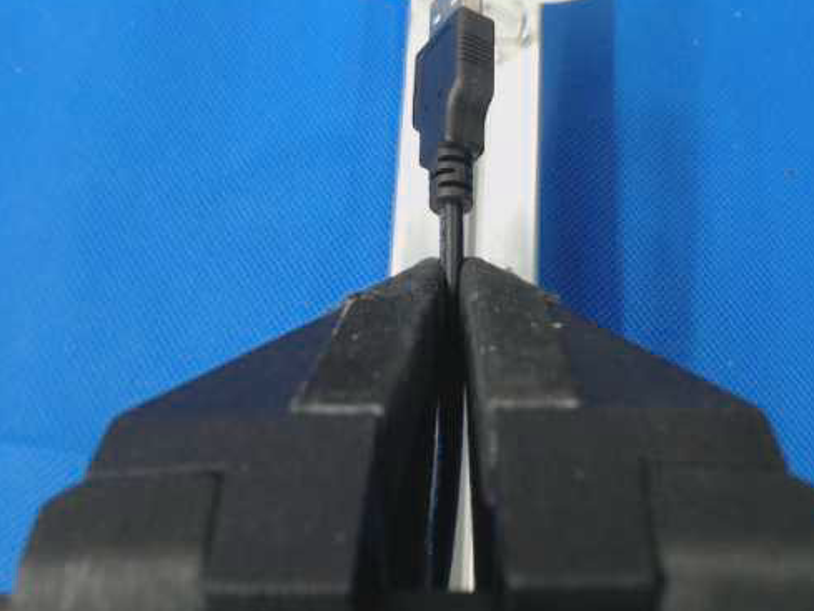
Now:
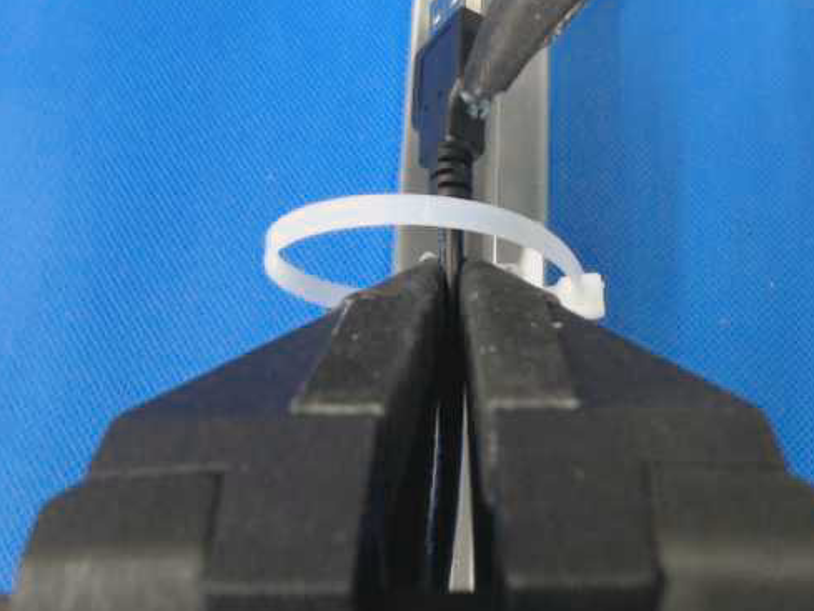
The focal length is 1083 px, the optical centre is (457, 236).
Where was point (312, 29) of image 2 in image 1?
out of view
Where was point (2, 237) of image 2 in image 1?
out of view
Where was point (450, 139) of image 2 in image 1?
moved
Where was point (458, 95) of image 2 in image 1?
moved
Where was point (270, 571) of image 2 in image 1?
on the gripper
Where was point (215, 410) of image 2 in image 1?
on the gripper
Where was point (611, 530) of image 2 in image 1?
on the gripper
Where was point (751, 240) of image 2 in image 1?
out of view
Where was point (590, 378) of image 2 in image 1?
on the gripper
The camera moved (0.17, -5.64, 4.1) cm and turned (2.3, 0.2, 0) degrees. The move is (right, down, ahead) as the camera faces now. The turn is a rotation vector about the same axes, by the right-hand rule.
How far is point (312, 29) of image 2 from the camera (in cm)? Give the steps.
Match in image 1: out of view, so can't triangulate
Depth by eye ≈ 26.3 cm
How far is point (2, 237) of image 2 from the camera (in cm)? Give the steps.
Match in image 1: out of view, so can't triangulate
Depth by eye ≈ 23.3 cm
